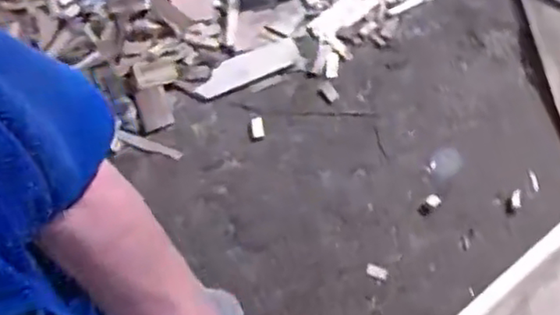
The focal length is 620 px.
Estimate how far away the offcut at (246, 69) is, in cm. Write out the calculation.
Edge pixels: (193, 91), (297, 47)
True size: about 32.6 cm
Apparent size = sqrt((297 - 193)^2 + (91 - 47)^2) = 113 px
Depth = focal length * true size / apparent size = 620 * 32.6 / 113 = 178.9 cm
